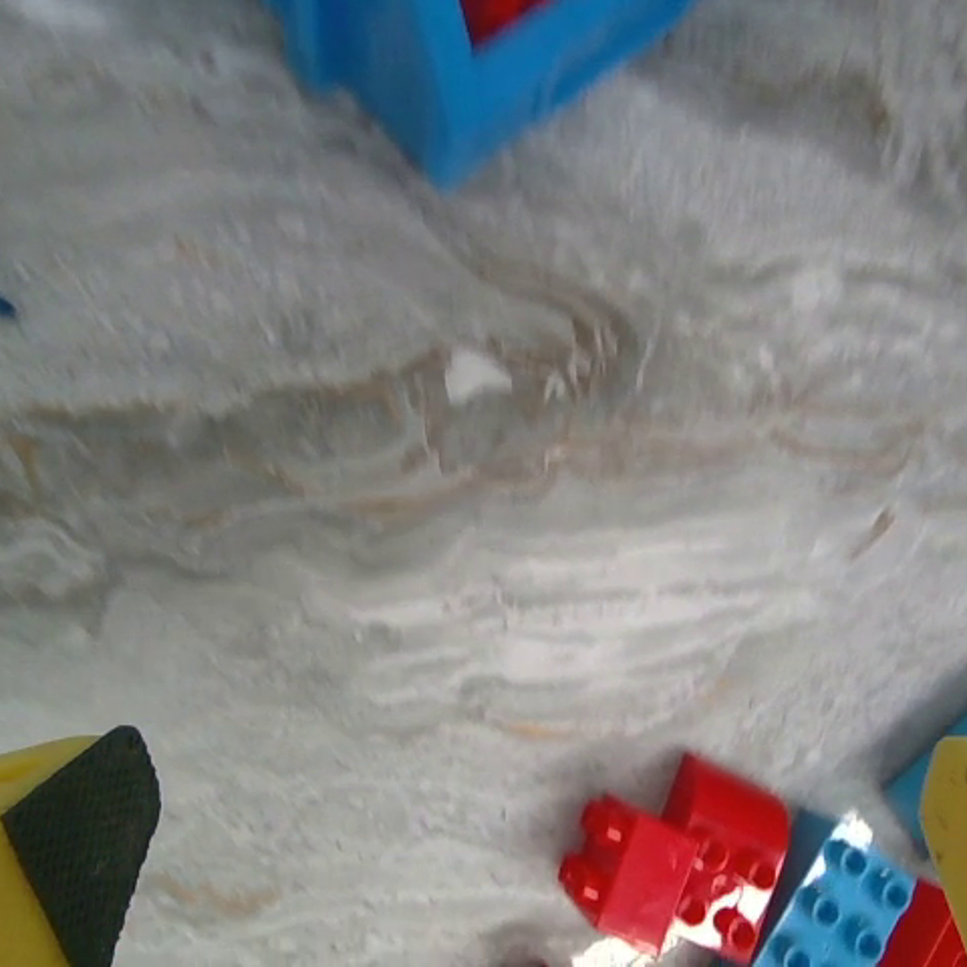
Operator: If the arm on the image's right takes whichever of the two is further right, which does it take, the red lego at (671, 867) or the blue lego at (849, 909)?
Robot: the blue lego
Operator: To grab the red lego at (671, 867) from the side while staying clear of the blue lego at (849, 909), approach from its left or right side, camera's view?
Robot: left
